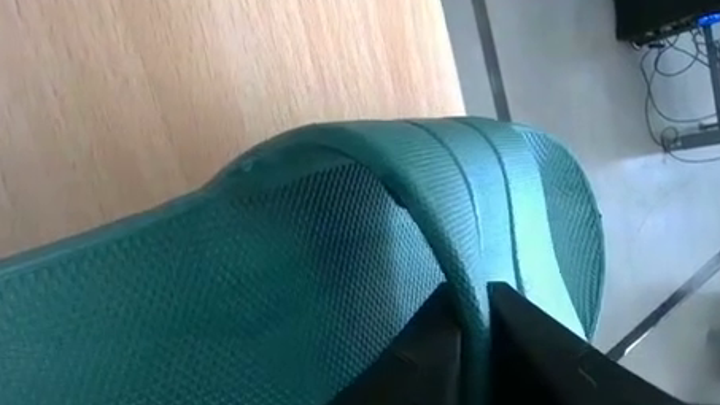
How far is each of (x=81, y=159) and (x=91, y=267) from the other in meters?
0.02

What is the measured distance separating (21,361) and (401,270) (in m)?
0.08

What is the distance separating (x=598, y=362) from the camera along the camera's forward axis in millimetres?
65

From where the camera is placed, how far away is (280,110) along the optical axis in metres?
0.15

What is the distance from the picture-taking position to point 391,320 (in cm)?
13.3

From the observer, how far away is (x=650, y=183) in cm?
247.9

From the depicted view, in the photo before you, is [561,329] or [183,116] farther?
[183,116]

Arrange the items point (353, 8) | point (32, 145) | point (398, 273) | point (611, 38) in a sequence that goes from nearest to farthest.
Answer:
1. point (32, 145)
2. point (398, 273)
3. point (353, 8)
4. point (611, 38)

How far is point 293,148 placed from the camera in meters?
0.12

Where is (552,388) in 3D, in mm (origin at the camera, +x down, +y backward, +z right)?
(23, -60, 24)

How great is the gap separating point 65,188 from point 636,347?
2662mm

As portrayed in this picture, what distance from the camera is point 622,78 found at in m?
2.36

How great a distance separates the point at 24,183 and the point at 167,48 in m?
0.04

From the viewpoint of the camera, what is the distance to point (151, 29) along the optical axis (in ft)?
0.42

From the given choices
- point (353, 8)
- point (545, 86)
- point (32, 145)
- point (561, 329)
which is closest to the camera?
point (561, 329)

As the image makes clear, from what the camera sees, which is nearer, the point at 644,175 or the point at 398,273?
the point at 398,273

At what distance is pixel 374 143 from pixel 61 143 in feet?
0.22

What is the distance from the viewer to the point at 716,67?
7.818 feet

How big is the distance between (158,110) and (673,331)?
3023 millimetres

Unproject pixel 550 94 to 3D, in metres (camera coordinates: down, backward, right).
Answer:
(-0.438, -2.006, 0.773)

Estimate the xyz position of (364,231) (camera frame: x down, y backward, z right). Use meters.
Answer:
(0.007, -0.132, 0.002)

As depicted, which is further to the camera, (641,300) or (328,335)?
(641,300)

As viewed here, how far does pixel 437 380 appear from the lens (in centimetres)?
6.3
